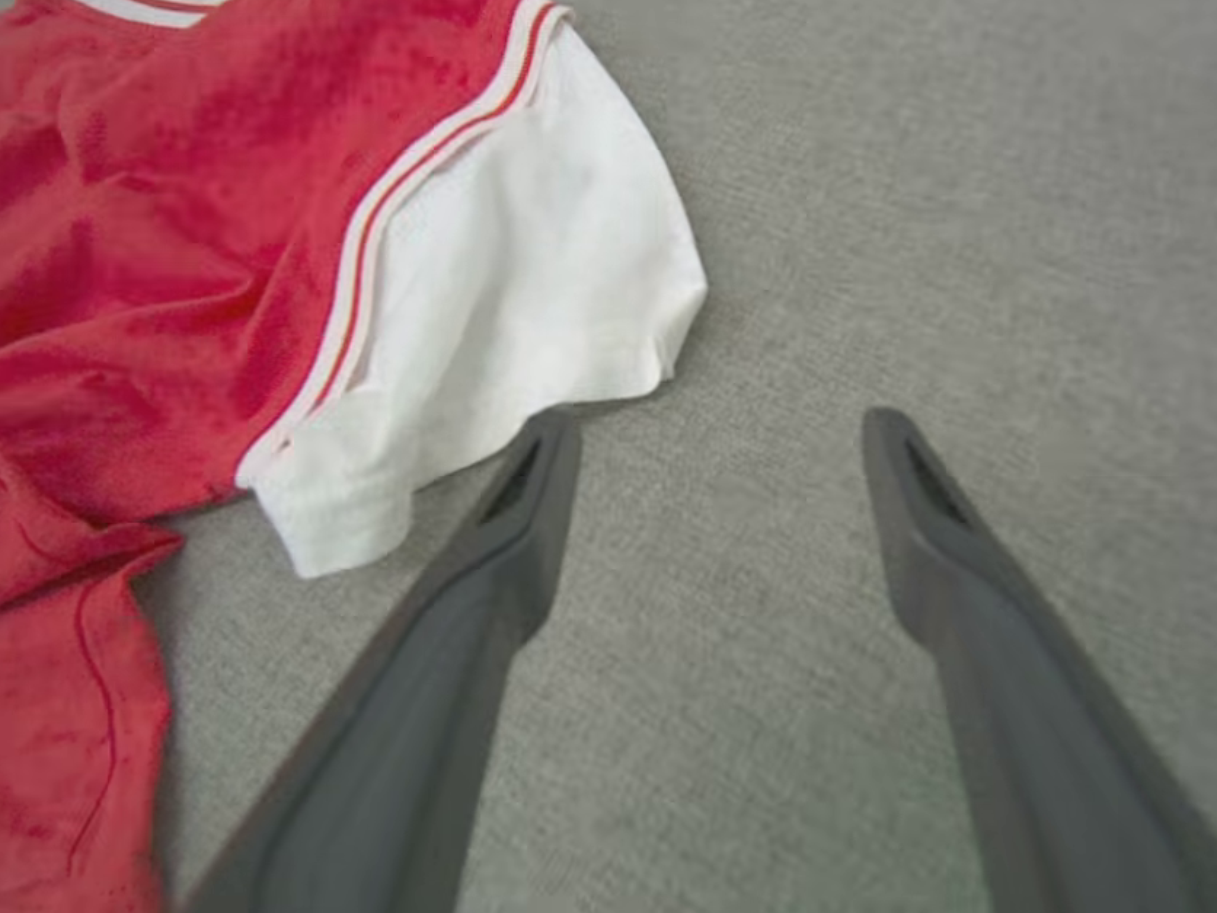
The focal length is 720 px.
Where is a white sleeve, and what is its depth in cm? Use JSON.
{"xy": [542, 280], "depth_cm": 17.7}
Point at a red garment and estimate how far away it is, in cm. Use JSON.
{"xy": [63, 236], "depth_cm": 19.0}
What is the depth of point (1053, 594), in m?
0.141
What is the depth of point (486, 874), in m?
0.134
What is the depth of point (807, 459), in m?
0.159
